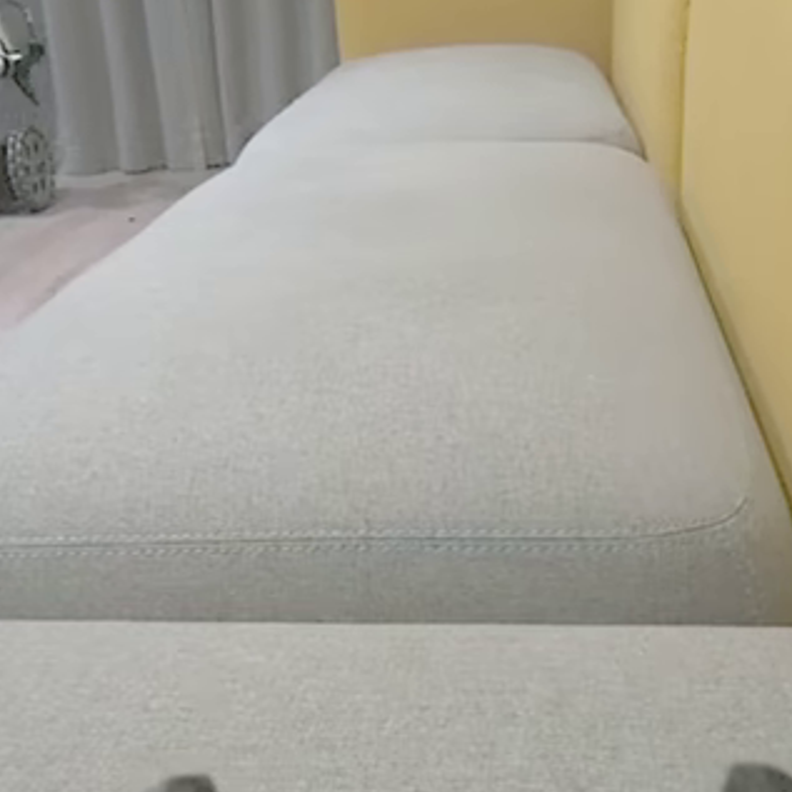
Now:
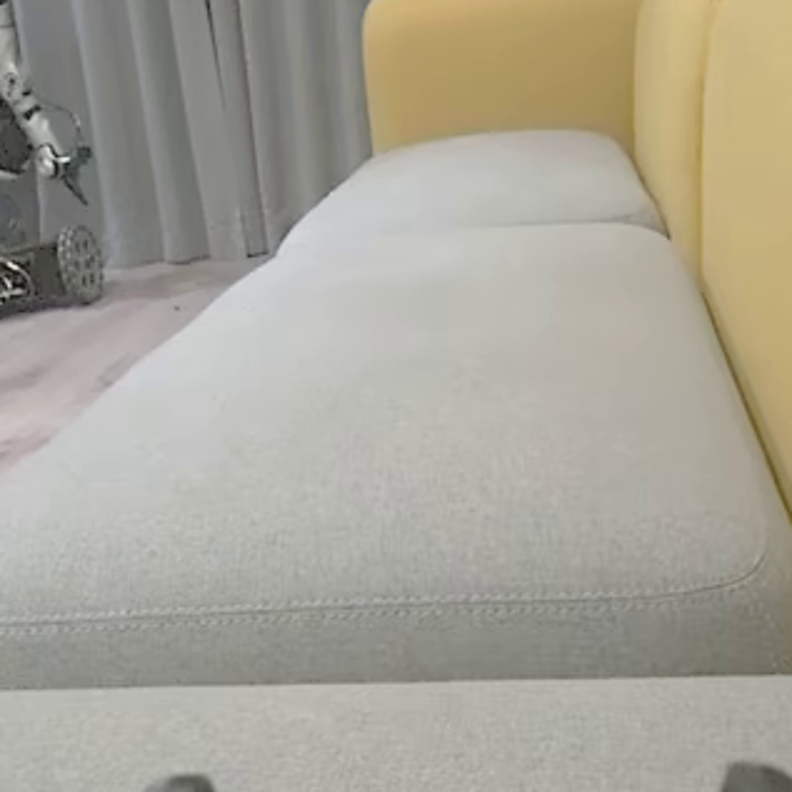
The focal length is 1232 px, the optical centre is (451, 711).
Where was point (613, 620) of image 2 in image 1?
[587, 562]
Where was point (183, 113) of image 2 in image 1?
[141, 13]
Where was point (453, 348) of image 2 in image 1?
[421, 266]
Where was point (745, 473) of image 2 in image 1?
[728, 409]
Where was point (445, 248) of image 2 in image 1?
[414, 161]
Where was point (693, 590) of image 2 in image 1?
[672, 532]
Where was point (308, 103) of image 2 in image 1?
[272, 6]
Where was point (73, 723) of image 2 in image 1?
[0, 660]
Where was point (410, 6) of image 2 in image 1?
out of view
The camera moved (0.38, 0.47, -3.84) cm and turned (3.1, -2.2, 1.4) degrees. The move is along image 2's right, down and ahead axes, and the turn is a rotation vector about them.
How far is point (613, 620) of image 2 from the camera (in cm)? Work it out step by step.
Same point in image 1: (587, 562)
Lens distortion: small
Without the rotation = (587, 562) rotated by (-3.1, 2.2, -1.4) degrees = (631, 625)
Parallax in x = 631 - 613 = 18 px
Pixels from centre = 631 - 451 = 180 px
Depth = (focal length * move right - pixels from centre * move ahead) / parallax = (1232 * 0.38 - 180 * (-3.84)) / 18 = (468.16 - (-691.2)) / 18 = 1159.36 / 18 = 64.4 cm
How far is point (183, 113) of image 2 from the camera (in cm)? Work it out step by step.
Same point in image 1: (141, 13)
Lens distortion: small
Without the rotation = (141, 13) rotated by (-3.1, 2.2, -1.4) degrees = (183, 111)
Parallax in y = 111 - 113 = -2 px, too small to triangulate
Estimated depth ≈ 358.5 cm
